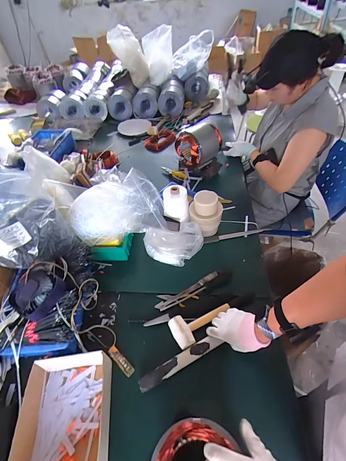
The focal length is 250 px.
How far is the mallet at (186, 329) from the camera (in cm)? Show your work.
Opposite edges: (173, 337), (228, 303)
Actual size ≈ 17.3 cm
Size in the image = √((228 − 173)² + (337 − 303)²) = 65 px
Depth = focal length × actual size ÷ size in the image = 250 × 17.3 ÷ 65 = 66.5 cm
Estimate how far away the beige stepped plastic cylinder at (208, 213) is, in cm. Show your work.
Opposite edges: (205, 190), (205, 237)
Actual size ≈ 16.4 cm
Size in the image = 237 − 190 = 47 px
Depth = focal length × actual size ÷ size in the image = 250 × 16.4 ÷ 47 = 87.2 cm
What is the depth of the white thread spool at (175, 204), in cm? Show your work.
Opposite edges: (176, 184), (180, 223)
Actual size ≈ 13.4 cm
Size in the image = √((180 − 176)² + (223 − 184)²) = 39 px
Depth = focal length × actual size ÷ size in the image = 250 × 13.4 ÷ 39 = 85.9 cm
